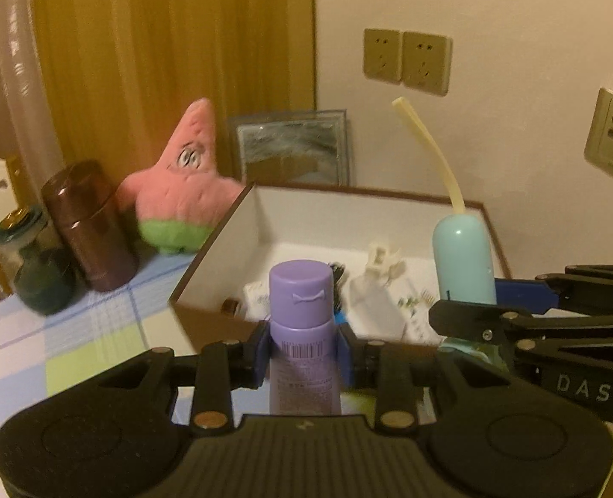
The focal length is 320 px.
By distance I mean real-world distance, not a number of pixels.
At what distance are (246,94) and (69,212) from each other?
1.196 ft

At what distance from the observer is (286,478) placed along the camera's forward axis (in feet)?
0.141

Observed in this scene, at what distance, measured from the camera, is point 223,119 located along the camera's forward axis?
1.745 ft

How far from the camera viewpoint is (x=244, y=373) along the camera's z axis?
4.09 inches

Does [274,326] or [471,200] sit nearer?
[274,326]

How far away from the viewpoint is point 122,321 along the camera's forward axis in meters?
0.402

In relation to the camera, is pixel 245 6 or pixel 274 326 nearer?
pixel 274 326

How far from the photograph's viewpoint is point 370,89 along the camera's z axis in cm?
50.0

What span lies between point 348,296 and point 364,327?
0.062 m

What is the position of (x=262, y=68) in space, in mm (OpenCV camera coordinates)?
(-81, -334, 519)

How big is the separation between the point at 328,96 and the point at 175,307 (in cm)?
51.0

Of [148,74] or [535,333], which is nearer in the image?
[535,333]

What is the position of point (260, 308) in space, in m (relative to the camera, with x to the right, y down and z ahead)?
(-0.054, 0.070, 0.369)

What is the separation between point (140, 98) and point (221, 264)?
0.308 meters

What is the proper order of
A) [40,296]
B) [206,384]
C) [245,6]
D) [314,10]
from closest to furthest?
[206,384], [40,296], [245,6], [314,10]

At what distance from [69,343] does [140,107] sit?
384 millimetres

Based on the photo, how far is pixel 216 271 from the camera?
375mm

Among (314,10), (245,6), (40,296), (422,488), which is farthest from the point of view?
(314,10)

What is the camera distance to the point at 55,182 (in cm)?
35.5

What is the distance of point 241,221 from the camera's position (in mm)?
435

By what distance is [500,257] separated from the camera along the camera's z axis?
323 millimetres

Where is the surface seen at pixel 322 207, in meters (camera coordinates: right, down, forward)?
(0.024, -0.060, 0.463)

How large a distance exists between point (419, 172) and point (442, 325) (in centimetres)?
40.0
